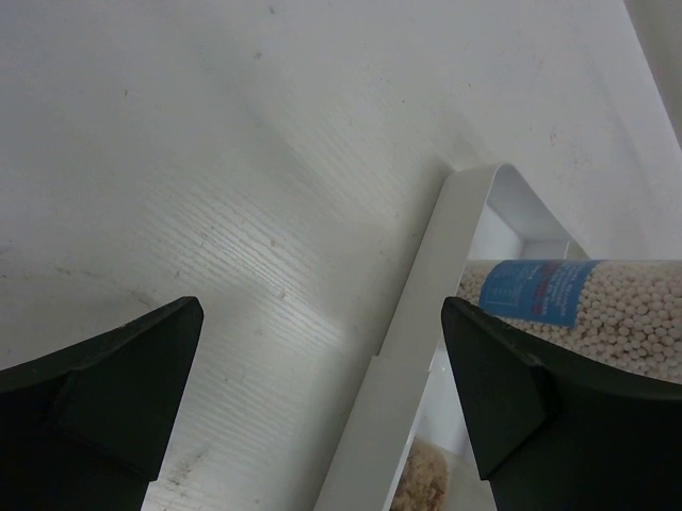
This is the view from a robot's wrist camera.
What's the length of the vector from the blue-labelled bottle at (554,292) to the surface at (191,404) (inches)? 7 in
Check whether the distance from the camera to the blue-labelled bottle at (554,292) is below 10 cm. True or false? False
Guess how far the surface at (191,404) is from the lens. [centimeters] 17 cm
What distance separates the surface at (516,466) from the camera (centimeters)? 9 cm
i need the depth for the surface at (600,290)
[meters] 0.17 m
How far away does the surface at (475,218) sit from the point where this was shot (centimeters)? 23 cm
